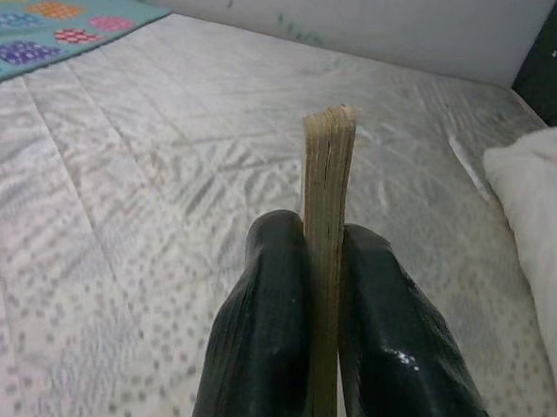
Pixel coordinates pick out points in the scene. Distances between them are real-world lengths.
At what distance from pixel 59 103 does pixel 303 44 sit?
0.846m

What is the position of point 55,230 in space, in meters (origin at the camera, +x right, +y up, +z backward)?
(-0.263, -0.026, -0.460)

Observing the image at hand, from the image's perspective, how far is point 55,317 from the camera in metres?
0.370

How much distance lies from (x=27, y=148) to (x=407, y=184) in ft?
2.023

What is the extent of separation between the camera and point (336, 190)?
0.277 ft

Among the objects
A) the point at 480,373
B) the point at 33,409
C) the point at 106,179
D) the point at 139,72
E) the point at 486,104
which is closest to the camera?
the point at 33,409

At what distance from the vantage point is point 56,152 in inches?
23.26

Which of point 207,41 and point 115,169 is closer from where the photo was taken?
point 115,169

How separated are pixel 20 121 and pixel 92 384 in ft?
1.663

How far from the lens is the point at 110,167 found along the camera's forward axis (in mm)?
579

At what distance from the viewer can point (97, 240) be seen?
0.456 metres

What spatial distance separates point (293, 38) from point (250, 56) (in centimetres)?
32.1

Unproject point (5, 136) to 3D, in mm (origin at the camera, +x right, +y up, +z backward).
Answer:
(-422, 112, -604)

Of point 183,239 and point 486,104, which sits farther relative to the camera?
point 486,104

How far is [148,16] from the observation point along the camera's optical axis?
4.079 ft

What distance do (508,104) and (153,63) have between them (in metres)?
1.019

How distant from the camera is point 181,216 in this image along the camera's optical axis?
0.512 meters

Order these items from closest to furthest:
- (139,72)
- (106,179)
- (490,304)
(490,304) < (106,179) < (139,72)

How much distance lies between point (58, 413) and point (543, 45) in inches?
56.51

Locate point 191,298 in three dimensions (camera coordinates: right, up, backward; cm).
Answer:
(-9.1, -9.6, -40.9)

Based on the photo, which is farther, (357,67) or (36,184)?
(357,67)

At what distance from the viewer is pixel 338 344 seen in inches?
3.38

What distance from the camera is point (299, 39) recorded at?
1.342 metres
